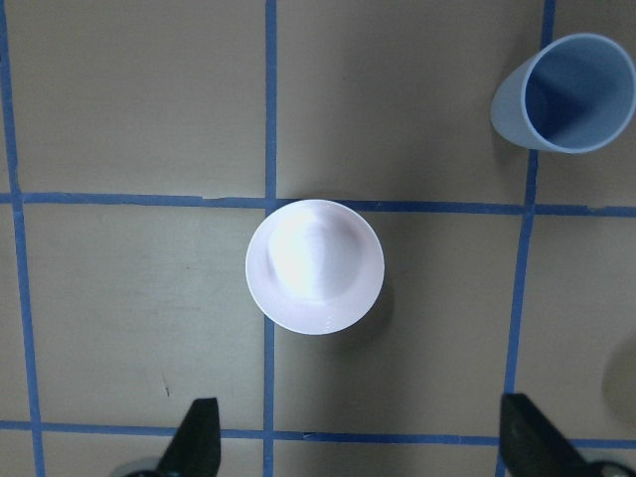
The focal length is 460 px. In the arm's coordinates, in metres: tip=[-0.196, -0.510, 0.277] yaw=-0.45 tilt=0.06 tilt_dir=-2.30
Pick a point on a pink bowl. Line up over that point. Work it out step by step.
Pink bowl: at (315, 266)
Spot straight below the gripper: (339, 253)
Gap right in the picture: about -0.023 m
Gap up in the picture: about -0.013 m
Picture right, in the arm's axes = (cos(yaw), sin(yaw)) = (cos(-0.45), sin(-0.45)) = (0.900, -0.435)
Picture up, in the arm's axes = (-sin(yaw), cos(yaw)) = (0.435, 0.900)
Move = gap right * picture right + gap up * picture up = -0.023 * (0.900, -0.435) + (-0.013) * (0.435, 0.900) = (-0.026, -0.002) m
New position = tip + move = (-0.196, -0.510) + (-0.026, -0.002) = (-0.222, -0.512) m
Distance to move = sqrt((-0.026)^2 + (-0.002)^2) = 0.026 m
Lined up before the move (within 0.02 m)? 0.026 >= 0.02, so no
